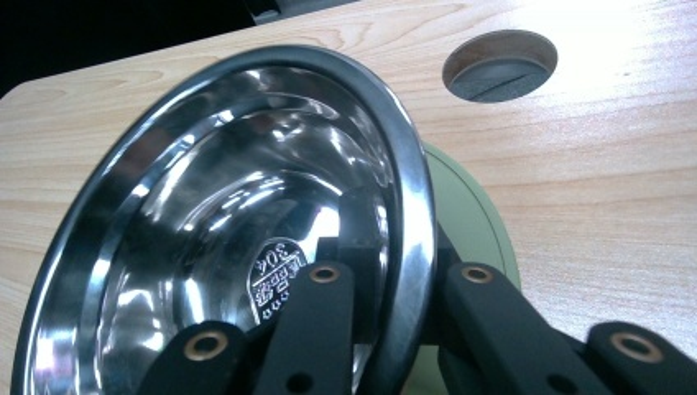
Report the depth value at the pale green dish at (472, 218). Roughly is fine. Estimated at 0.13 m.
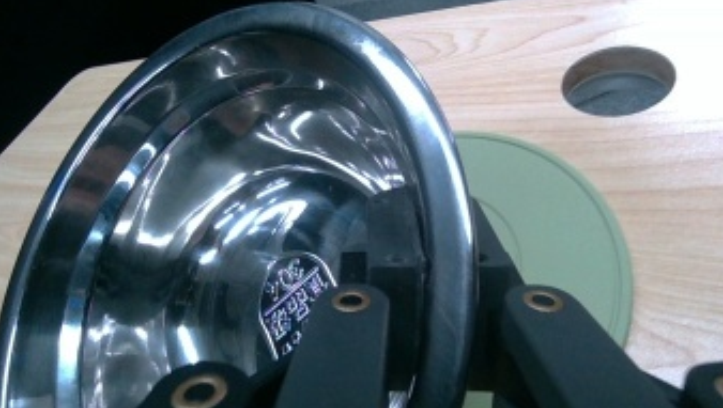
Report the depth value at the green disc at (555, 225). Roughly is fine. Estimated at 0.19 m.
